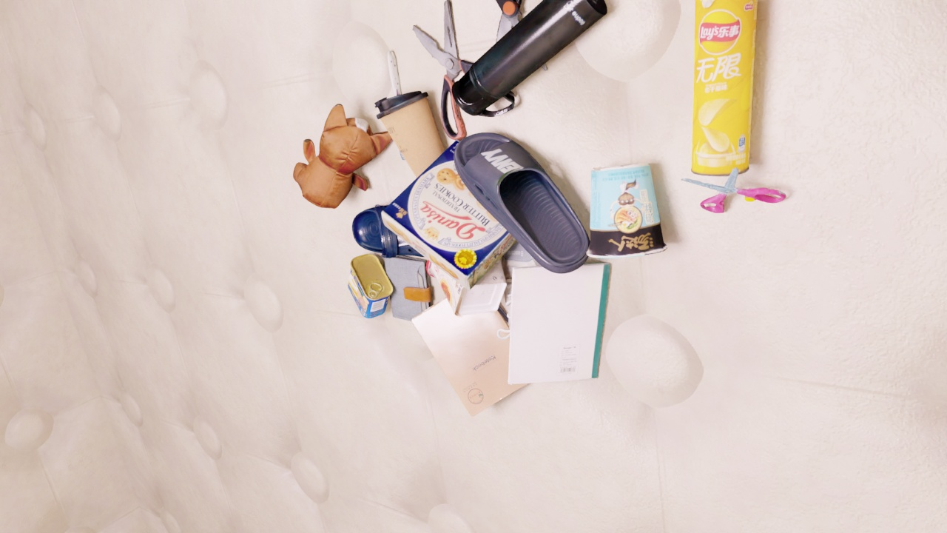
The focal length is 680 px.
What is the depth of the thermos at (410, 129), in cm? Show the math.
Edges: (393, 96), (420, 174)
Actual size across the line of sight ≈ 13.7 cm
Apparent size = √((420 - 393)² + (174 - 96)²) = 83 px
Distance = focal length × actual size / apparent size = 680 × 13.7 / 83 = 112.2 cm
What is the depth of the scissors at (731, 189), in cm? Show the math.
Edges: (682, 179), (785, 197)
Actual size across the line of sight ≈ 13.0 cm
Apparent size = √((785 - 682)² + (197 - 179)²) = 105 px
Distance = focal length × actual size / apparent size = 680 × 13.0 / 105 = 84.2 cm
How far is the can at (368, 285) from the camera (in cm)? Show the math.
Edges: (357, 256), (382, 314)
Actual size across the line of sight ≈ 12.4 cm
Apparent size = √((382 - 357)² + (314 - 256)²) = 63 px
Distance = focal length × actual size / apparent size = 680 × 12.4 / 63 = 133.8 cm
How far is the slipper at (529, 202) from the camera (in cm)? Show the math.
Edges: (466, 137), (582, 265)
Actual size across the line of sight ≈ 25.3 cm
Apparent size = √((582 - 466)² + (265 - 137)²) = 173 px
Distance = focal length × actual size / apparent size = 680 × 25.3 / 173 = 99.4 cm
